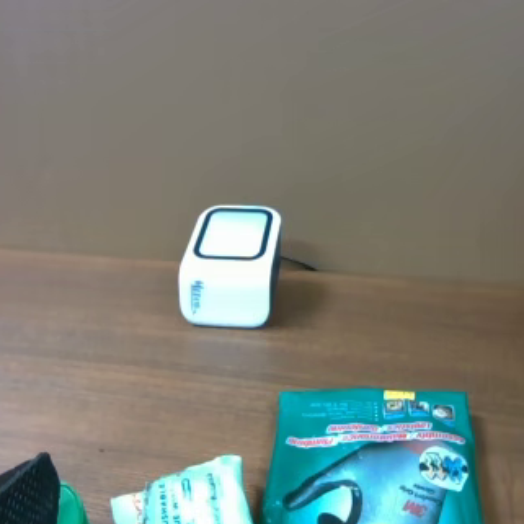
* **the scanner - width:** 9.4 centimetres.
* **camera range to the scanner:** 50.6 centimetres.
